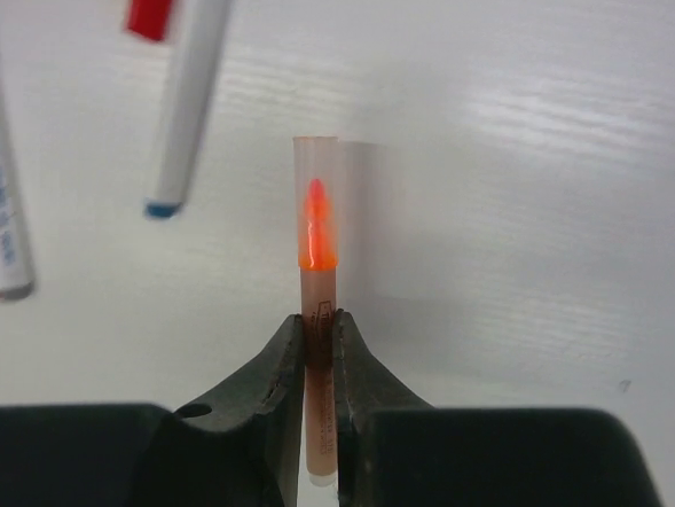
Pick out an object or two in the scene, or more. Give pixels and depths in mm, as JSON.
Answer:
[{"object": "single orange-tipped pen", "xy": [314, 289], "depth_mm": 136}]

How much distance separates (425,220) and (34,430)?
0.135 metres

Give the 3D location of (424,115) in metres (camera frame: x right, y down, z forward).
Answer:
(0.028, -0.044, 0.147)

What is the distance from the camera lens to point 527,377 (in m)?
0.164

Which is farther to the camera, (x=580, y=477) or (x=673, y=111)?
(x=673, y=111)

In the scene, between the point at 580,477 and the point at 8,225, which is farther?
the point at 8,225

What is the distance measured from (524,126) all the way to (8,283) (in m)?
0.205

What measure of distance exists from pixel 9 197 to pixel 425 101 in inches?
6.42

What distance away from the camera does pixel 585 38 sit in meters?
0.134

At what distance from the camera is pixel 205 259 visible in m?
0.173

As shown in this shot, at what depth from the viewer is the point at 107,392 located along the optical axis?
19.8 cm

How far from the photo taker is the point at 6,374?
0.671ft

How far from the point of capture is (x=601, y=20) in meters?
0.132

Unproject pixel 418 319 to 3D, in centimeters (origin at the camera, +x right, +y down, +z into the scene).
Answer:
(3.0, 2.4, 16.5)

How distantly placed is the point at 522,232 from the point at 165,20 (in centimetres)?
13.8

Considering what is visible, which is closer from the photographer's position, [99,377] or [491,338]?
[491,338]

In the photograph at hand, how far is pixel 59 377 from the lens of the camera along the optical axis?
0.200 m

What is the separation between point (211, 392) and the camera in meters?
0.083
